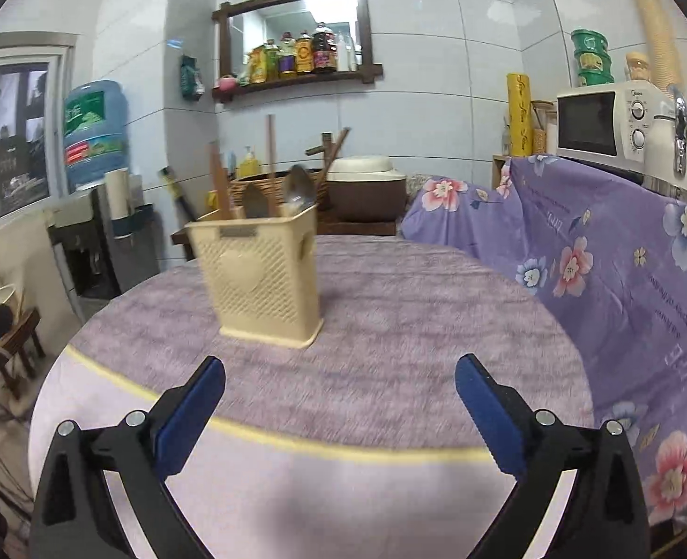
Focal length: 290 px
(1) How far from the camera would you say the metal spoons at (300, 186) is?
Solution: About 29.5 centimeters.
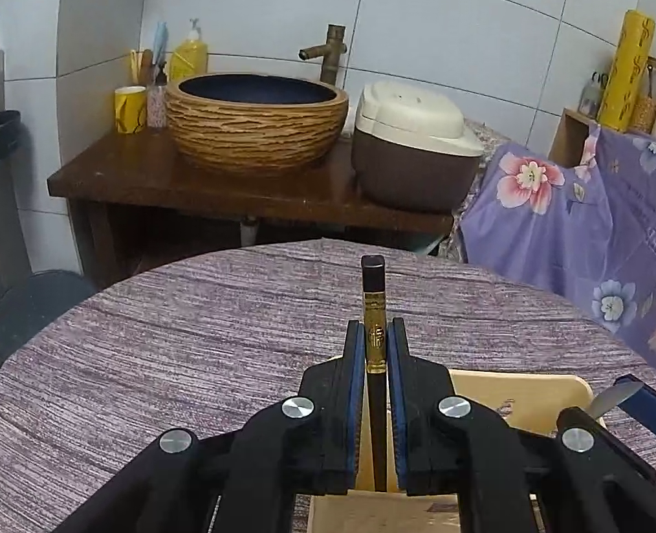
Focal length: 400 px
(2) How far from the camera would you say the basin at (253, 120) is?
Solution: About 61.5 centimeters.
